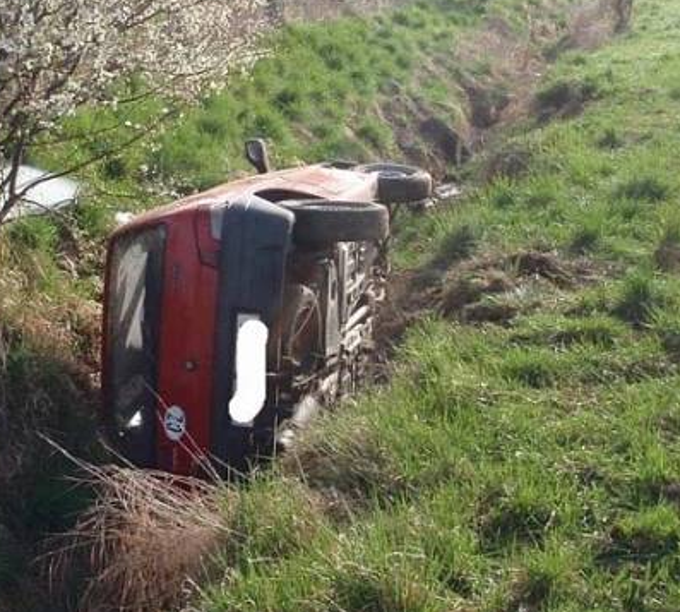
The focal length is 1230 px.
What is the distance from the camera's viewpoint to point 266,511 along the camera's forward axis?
4898 mm

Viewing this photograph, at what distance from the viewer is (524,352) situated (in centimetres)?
670

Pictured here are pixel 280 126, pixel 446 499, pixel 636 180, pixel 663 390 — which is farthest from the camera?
pixel 280 126

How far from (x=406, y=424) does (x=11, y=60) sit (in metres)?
2.77

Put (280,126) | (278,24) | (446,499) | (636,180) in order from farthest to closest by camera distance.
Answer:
(278,24), (280,126), (636,180), (446,499)

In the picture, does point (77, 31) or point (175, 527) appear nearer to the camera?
point (175, 527)

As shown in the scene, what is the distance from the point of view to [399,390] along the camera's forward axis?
6243mm

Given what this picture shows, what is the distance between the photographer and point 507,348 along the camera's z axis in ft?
22.4

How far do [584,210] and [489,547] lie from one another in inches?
202

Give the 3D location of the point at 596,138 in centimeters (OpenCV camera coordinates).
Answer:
(245, -162, 1195)

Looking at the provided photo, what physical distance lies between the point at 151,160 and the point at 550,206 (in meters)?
3.19

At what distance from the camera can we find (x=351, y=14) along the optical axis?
722 inches

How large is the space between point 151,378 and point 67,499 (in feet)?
3.55

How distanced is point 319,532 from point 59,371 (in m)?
2.80

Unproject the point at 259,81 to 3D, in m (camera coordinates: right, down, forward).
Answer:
(-0.85, -2.37, 12.81)

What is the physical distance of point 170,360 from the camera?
5.65 m

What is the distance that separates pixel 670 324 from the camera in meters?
6.82

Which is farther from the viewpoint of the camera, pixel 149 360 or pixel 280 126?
pixel 280 126

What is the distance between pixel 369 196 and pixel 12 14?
243 cm

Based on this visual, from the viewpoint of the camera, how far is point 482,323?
7.56 meters

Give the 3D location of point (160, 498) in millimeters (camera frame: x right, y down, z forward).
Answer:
(-785, 835, 5345)

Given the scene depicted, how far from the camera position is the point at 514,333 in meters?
7.09
